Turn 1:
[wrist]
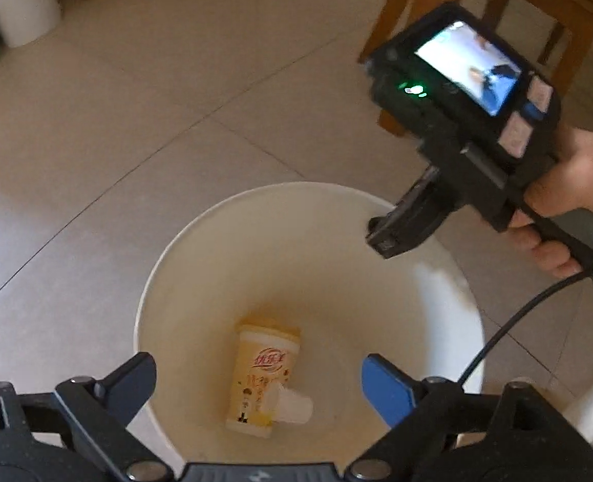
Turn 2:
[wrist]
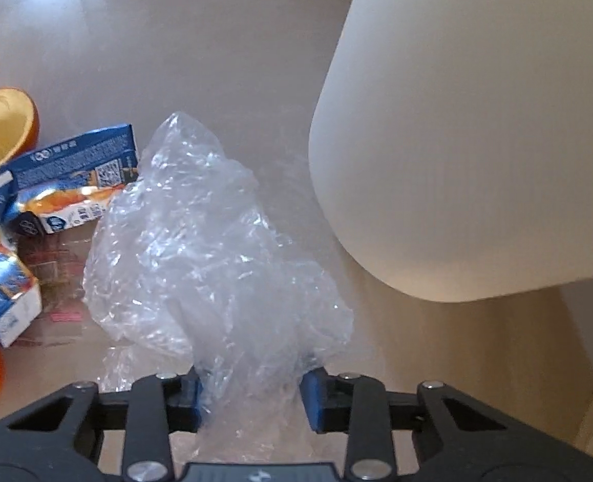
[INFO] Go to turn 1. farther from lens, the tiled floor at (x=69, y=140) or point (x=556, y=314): tiled floor at (x=69, y=140)
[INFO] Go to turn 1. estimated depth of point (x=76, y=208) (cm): 59.0
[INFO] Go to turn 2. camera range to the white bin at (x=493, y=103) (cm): 11.2
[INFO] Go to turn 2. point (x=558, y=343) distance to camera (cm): 26.3
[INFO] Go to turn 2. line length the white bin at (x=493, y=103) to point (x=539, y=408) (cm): 25.6
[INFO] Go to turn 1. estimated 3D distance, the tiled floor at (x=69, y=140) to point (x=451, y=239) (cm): 78.6
